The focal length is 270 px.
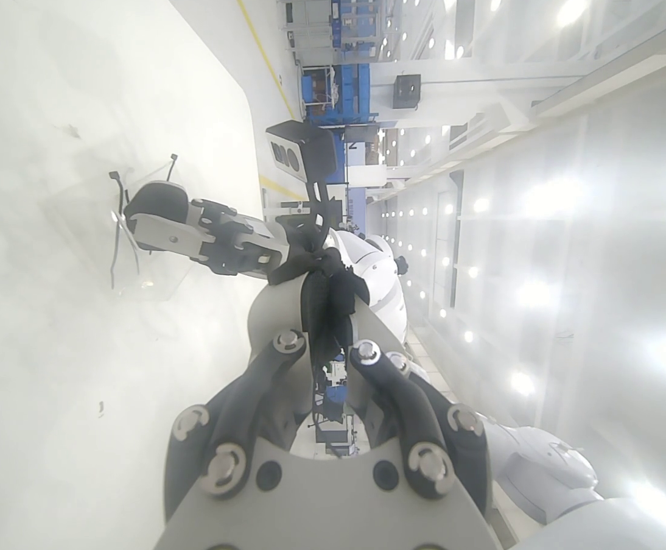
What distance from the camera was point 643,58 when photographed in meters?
4.004

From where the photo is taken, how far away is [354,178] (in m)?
6.517

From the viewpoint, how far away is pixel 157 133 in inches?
11.95

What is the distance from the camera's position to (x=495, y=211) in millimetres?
5895

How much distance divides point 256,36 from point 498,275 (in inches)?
227.19

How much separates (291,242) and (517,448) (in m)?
0.508

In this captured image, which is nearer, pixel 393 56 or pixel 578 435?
pixel 578 435

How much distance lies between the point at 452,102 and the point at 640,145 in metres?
3.315

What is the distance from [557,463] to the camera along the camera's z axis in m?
0.420

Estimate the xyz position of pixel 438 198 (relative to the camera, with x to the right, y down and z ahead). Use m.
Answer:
(2.772, -2.006, 7.170)

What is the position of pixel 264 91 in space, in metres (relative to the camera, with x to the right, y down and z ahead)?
(-0.770, -2.067, 3.120)

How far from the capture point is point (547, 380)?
492.9 centimetres

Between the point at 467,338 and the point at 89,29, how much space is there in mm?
7190

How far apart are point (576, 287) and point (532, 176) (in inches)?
89.38

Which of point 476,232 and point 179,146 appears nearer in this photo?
point 179,146

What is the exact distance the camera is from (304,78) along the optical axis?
5614 millimetres

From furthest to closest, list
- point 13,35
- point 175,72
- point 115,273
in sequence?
point 175,72
point 115,273
point 13,35

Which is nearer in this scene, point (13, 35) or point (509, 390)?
point (13, 35)

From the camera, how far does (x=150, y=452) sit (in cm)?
25.9

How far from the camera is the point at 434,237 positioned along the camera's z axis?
7309 mm

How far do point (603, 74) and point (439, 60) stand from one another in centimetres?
276.0

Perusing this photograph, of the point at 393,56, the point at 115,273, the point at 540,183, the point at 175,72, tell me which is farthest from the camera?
the point at 393,56

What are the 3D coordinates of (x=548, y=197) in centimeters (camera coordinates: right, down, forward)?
(401.3, -142.6, 505.2)
